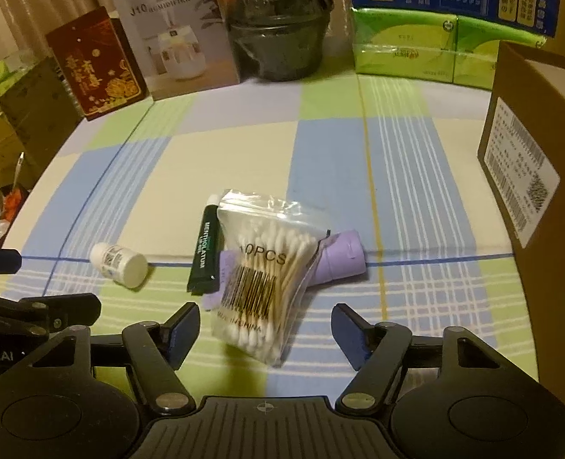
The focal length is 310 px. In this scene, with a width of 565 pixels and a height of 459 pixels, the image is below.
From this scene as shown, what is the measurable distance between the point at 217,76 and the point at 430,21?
273 millimetres

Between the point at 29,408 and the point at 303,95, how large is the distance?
36.3cm

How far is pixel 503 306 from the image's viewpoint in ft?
0.541

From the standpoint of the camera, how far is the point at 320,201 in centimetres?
24.0

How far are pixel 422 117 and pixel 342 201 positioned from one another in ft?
0.484

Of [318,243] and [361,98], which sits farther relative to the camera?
[361,98]

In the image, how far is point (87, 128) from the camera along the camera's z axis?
1.285 feet

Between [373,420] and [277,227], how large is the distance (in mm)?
134

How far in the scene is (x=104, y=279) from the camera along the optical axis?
22.2 cm

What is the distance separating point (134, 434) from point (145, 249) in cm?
20.9

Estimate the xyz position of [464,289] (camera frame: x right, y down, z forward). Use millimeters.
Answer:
(117, 38, 178)

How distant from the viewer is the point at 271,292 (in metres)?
0.167

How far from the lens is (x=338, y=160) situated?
0.266m

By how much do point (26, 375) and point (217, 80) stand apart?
40.0 centimetres

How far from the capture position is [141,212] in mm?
262

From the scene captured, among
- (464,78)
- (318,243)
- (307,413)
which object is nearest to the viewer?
(307,413)

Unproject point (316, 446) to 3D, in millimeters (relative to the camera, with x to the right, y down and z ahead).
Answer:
(6, 37, 45)

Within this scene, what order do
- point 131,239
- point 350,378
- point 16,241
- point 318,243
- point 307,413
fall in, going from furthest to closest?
point 16,241
point 131,239
point 318,243
point 350,378
point 307,413

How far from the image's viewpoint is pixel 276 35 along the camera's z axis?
30.5cm

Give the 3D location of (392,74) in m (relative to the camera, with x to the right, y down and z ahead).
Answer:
(0.138, -0.191, 0.343)

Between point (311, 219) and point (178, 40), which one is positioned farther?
point (178, 40)

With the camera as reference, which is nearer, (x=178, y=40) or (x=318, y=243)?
(x=318, y=243)

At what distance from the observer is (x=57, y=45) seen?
0.957 ft
